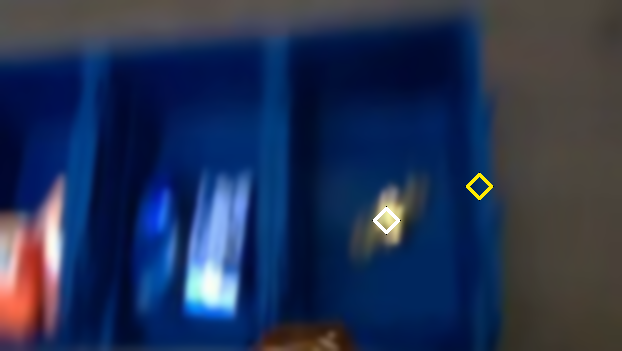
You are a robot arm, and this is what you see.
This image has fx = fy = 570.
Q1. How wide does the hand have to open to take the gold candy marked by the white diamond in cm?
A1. ~2.5cm.

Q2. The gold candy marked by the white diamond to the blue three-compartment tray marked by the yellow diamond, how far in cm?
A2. ~8.7cm.

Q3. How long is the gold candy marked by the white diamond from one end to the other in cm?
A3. ~6.3cm.

